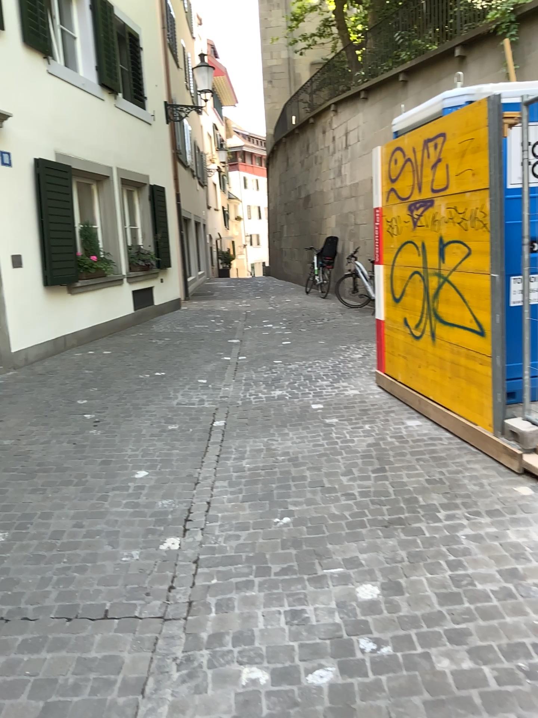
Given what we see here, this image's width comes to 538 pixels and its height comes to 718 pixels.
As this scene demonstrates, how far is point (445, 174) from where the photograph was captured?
390 centimetres

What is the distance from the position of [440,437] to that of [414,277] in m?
1.27

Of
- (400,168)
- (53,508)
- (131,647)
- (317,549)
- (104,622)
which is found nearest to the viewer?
(131,647)

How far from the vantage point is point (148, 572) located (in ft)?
9.00

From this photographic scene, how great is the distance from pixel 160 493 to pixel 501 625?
2.04 meters

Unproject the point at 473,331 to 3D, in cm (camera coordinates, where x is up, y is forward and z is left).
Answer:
(17, 386, -131)

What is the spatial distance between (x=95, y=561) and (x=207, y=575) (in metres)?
0.57

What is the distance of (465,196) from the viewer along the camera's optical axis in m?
3.67

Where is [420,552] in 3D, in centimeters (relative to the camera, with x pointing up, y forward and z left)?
(-90, 274, -69)

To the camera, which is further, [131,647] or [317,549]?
[317,549]

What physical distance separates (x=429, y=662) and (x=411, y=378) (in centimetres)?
297

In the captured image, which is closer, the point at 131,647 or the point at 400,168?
the point at 131,647

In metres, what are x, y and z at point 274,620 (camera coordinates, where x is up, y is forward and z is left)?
(-1.04, 2.35, -0.02)

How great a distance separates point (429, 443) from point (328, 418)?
0.99m

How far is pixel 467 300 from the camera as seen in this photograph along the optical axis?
386cm

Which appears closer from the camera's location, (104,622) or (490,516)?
(104,622)

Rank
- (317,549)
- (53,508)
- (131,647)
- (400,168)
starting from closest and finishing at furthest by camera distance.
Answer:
(131,647) → (317,549) → (53,508) → (400,168)

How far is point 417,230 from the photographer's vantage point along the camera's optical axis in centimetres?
452

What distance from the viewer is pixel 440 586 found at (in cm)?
248

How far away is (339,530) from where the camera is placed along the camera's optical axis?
3.01 meters

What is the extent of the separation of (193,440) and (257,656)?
97.0 inches

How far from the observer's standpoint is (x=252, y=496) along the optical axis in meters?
3.49

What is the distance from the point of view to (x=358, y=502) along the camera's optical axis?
10.8 feet
